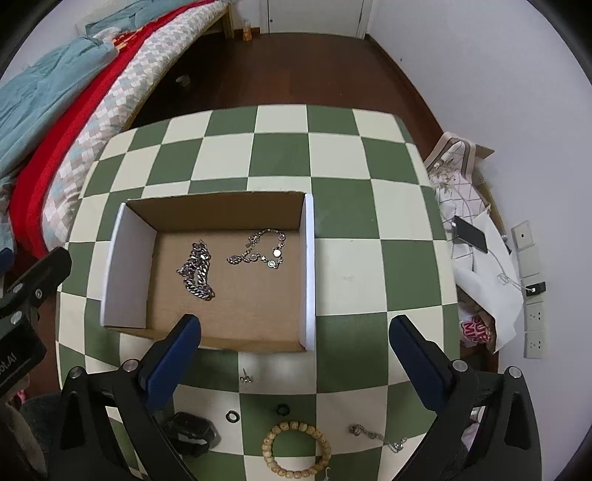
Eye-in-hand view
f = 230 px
**How far back from the lens is the green-and-white checkered table at column 281, row 148 (inches)?**
From the lens, the green-and-white checkered table at column 281, row 148 is about 11.0 inches away.

**How far back from the lens is the small earring at column 245, row 377 (inches)?**
The z-distance from the camera to the small earring at column 245, row 377 is 7.7 inches.

**The open cardboard box at column 307, row 266 — depth (inches)?**
The distance from the camera to the open cardboard box at column 307, row 266 is 6.3 inches.

**What's farther from the viewpoint: the phone at column 470, row 233 or the dark watch at column 192, row 429?**
Of the phone at column 470, row 233 and the dark watch at column 192, row 429, the more remote from the camera is the phone.

**What is the true 3D distance from the phone at column 470, row 233 to the spot at column 337, row 304 (inches)?**
The phone at column 470, row 233 and the spot at column 337, row 304 sit about 22.2 inches from each other.

**Please compare the spot at column 308, row 311 and the spot at column 337, row 304 and say which is nearer to the camera.**
When the spot at column 308, row 311 and the spot at column 337, row 304 are compared by distance to the camera, the closer is the spot at column 308, row 311.

**Does the spot at column 398, row 393 sit beyond the 5 inches mark from the camera? (Y/N)**
Y.

**Measure the dark watch at column 192, row 429 to the open cardboard box at column 307, row 266, straight line. (in inches)**
Measured point to point, the dark watch at column 192, row 429 and the open cardboard box at column 307, row 266 are 7.7 inches apart.

